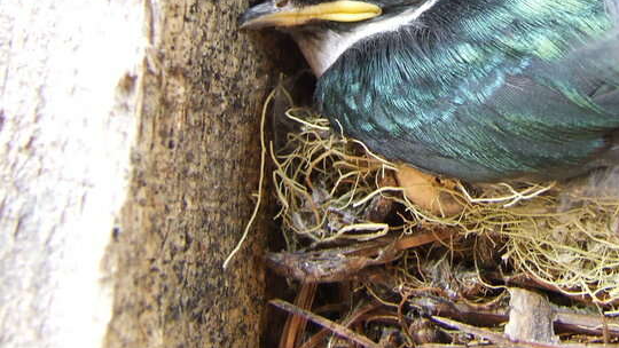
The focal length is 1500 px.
distance between the twig at (345, 258) and pixel (248, 124)	1.8 centimetres
pixel (393, 205) distance from pixel (339, 254)	0.9 centimetres
the twig at (345, 258) depth estimate	16.2 centimetres
pixel (393, 205) camera distance	16.7 centimetres
depth at pixel (248, 124)	16.3 centimetres
distance camera to pixel (440, 142)	15.3 centimetres
